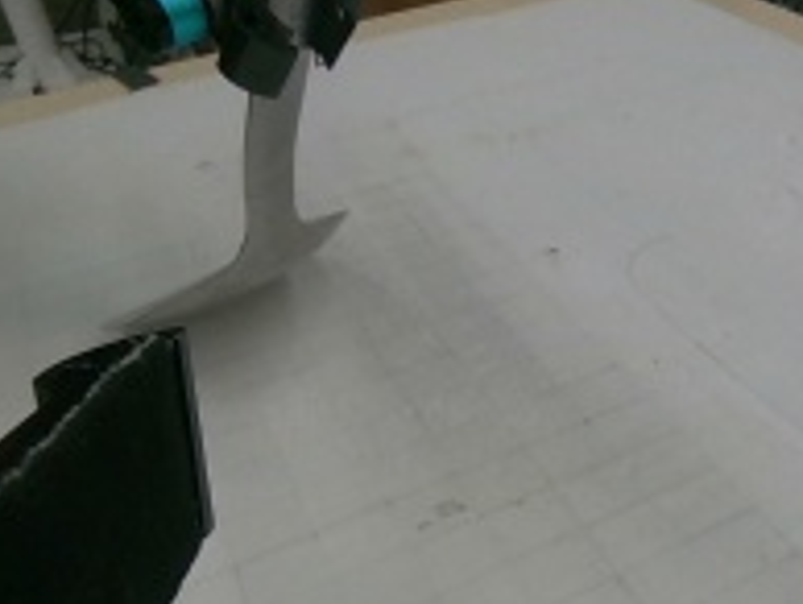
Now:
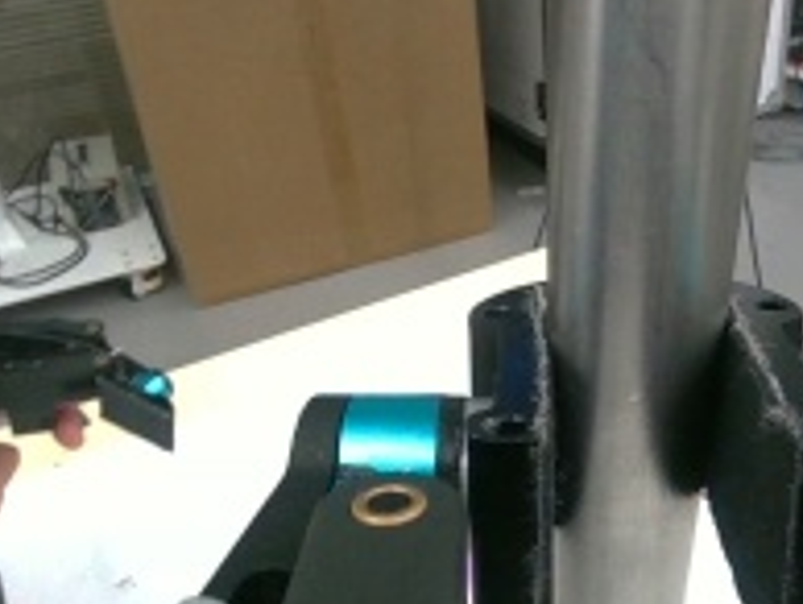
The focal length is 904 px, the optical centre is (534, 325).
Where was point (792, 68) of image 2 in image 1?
out of view
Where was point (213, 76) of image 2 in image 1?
out of view
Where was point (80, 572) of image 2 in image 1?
[161, 166]
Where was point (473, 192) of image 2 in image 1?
hidden
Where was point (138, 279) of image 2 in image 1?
hidden
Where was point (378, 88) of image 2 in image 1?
out of view
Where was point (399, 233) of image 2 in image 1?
hidden
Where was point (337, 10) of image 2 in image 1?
out of view
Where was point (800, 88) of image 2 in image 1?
out of view
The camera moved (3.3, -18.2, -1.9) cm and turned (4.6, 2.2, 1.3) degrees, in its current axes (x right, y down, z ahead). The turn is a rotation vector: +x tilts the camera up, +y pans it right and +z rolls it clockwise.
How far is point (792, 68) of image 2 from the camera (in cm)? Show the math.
Match in image 1: out of view, so can't triangulate
Depth by eye ≈ 276.2 cm
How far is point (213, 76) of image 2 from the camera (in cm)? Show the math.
Match in image 1: out of view, so can't triangulate
Depth by eye ≈ 177.2 cm
